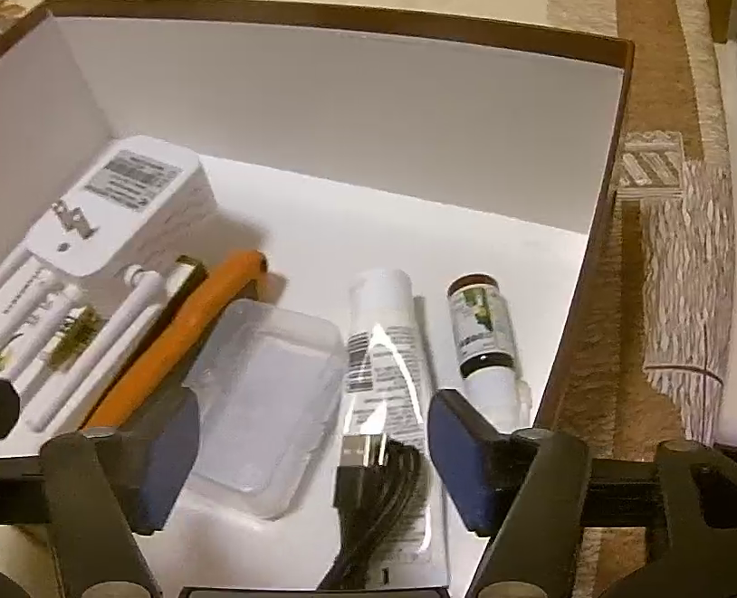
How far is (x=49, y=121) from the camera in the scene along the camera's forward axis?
15.04 inches

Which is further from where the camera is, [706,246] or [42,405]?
[706,246]

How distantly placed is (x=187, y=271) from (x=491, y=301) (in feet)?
0.458

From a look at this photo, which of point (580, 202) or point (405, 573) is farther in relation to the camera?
point (580, 202)

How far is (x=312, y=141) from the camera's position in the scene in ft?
1.177

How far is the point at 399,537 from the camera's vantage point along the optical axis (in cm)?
24.6

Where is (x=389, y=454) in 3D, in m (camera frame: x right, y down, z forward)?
(0.008, 0.059, 0.251)

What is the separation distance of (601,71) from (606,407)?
0.137 m

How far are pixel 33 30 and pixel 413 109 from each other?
9.37 inches

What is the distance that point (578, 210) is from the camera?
317 millimetres

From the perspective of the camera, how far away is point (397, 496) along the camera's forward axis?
24.6 cm

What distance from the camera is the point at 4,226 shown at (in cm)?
37.4

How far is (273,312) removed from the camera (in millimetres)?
326

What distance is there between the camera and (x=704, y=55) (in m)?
0.392

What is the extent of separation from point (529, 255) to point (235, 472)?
0.173 meters

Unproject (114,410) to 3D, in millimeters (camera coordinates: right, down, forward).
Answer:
(-105, 48, 266)

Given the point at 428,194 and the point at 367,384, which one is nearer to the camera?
the point at 367,384

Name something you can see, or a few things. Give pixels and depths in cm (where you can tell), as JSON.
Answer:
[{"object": "small dark bottle", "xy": [483, 327], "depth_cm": 28.1}, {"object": "white tube", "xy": [384, 340], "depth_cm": 28.4}, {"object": "black USB cable", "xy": [379, 494]}, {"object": "clear plastic case", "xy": [271, 412]}]
